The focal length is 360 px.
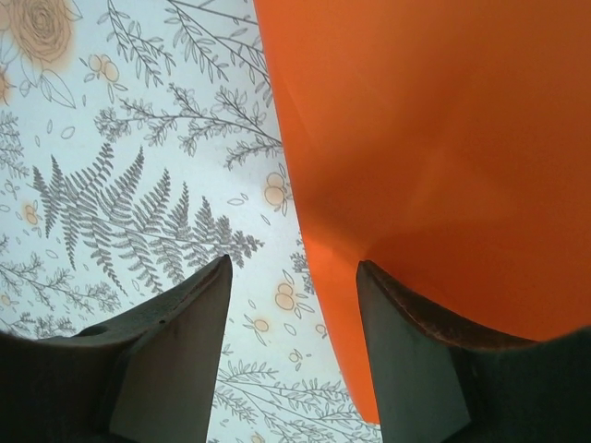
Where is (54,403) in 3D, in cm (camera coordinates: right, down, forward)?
(-3.2, 2.4, 4.8)

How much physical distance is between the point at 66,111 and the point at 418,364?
22.0cm

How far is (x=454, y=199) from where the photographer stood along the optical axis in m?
0.138

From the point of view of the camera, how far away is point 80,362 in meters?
0.048

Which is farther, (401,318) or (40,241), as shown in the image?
(40,241)

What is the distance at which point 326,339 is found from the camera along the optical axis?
198mm

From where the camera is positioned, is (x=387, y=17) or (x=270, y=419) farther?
(x=270, y=419)

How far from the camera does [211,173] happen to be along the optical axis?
0.185 m

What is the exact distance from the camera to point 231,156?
0.585 feet

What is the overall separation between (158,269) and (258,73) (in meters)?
0.131

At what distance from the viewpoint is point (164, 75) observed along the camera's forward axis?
0.175 metres

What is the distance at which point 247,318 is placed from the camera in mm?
211

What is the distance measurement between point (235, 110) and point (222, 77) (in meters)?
0.016

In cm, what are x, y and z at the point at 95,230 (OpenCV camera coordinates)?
(-12.7, 0.6, 22.6)

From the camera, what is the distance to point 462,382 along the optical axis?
0.180 ft

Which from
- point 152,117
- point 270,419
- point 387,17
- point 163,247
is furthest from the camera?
point 270,419

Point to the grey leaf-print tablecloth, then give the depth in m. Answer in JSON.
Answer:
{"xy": [138, 185], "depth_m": 0.203}
